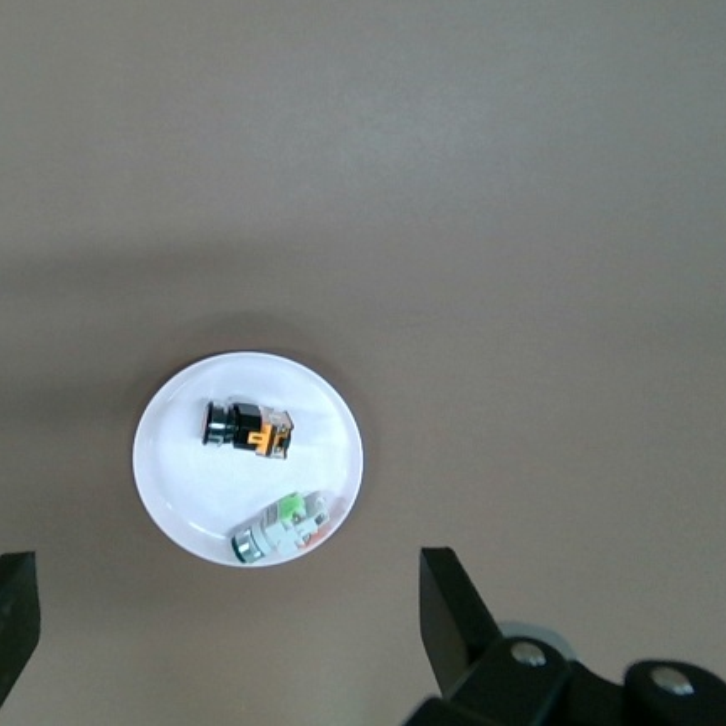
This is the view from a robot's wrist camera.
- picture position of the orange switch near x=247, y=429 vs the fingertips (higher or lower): higher
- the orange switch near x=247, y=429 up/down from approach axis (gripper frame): down by 5.7 cm
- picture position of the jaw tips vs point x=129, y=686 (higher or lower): higher
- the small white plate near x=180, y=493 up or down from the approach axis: down
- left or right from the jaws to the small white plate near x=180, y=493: left
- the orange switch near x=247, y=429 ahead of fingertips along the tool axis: 32.5 cm
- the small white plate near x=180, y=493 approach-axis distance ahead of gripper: 36.7 cm
